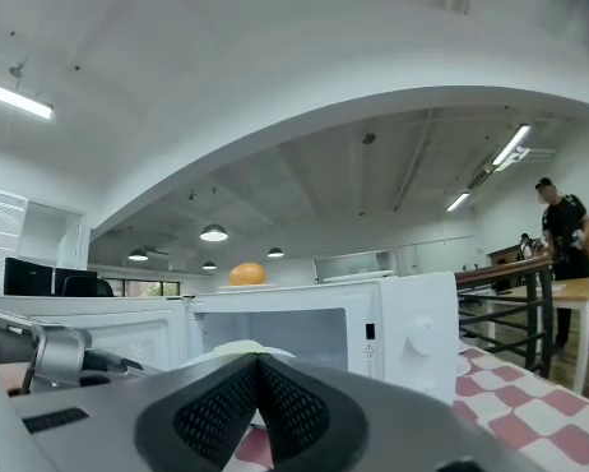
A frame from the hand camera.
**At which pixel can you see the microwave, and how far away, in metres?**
(414,320), 0.2 metres

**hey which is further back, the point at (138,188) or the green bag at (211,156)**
I can't answer that: there isn't a green bag in the photo.

